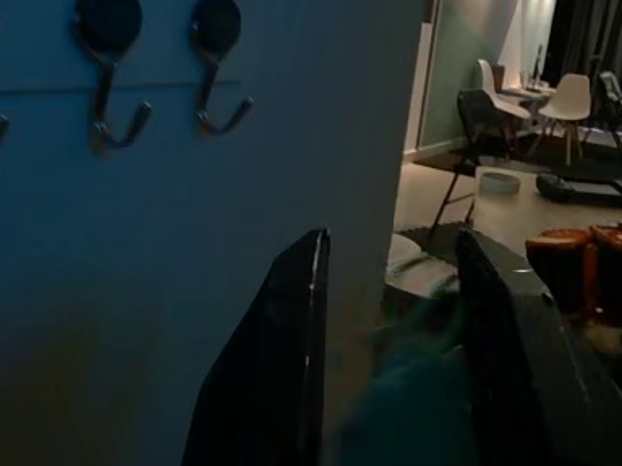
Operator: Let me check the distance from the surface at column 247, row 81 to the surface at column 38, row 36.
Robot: 8.7 centimetres
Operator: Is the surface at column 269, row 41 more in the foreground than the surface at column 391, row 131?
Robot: Yes
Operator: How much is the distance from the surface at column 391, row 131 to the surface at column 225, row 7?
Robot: 15.5 centimetres
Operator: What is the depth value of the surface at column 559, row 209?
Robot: 108.8 centimetres
